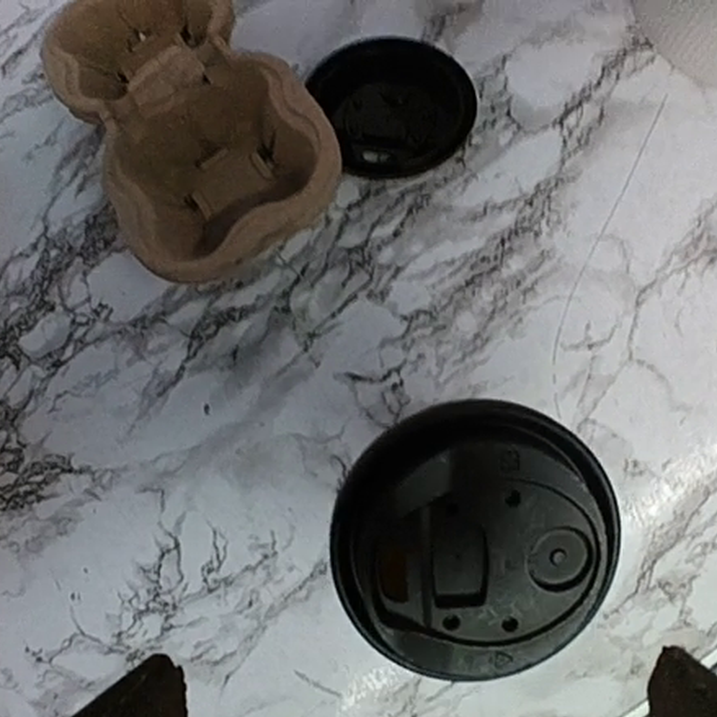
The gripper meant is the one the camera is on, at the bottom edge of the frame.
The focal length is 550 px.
[INFO] sideways move to the lid at pixel (474, 523) (inches; positive means left): -0.6
[INFO] gripper line to the brown pulp cup carrier at pixel (224, 162), vertical (wrist cam) (inches; count down as positive): -3.7
[INFO] measured depth of the brown pulp cup carrier at pixel (224, 162) (inches): 10.2
[INFO] L/R of the brown pulp cup carrier at pixel (224, 162) w.r.t. gripper: left
[INFO] forward distance from the jaw tips along the gripper's axis to the lid at pixel (474, 523) (inches): 2.3
